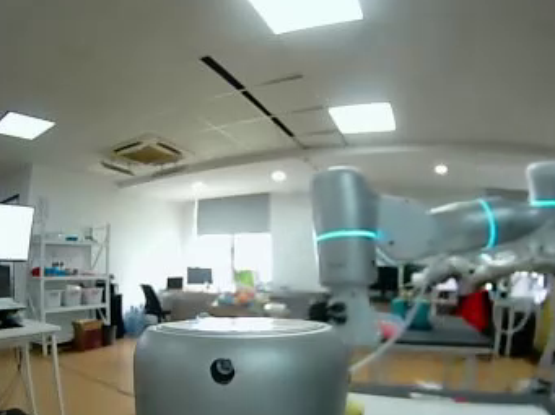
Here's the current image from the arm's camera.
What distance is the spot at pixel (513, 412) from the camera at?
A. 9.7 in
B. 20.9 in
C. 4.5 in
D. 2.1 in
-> B.
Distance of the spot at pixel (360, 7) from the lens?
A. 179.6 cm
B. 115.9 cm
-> A.
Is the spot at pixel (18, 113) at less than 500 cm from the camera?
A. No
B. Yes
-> B.
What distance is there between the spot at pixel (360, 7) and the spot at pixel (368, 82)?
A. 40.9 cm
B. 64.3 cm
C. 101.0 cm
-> C.
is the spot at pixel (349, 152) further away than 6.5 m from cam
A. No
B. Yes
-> A.
